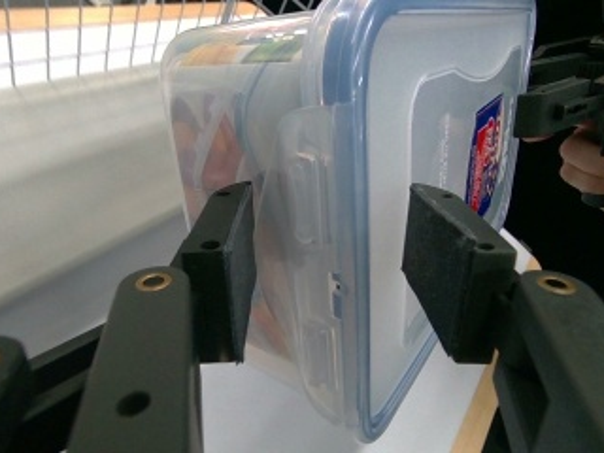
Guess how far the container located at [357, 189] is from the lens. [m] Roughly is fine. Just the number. 0.10
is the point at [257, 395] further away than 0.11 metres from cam yes
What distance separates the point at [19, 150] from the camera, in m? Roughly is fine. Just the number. 0.28
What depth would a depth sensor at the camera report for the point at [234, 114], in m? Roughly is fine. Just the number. 0.13
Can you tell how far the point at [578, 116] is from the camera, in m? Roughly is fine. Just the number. 0.21
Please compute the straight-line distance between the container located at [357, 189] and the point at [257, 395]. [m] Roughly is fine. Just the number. 0.20
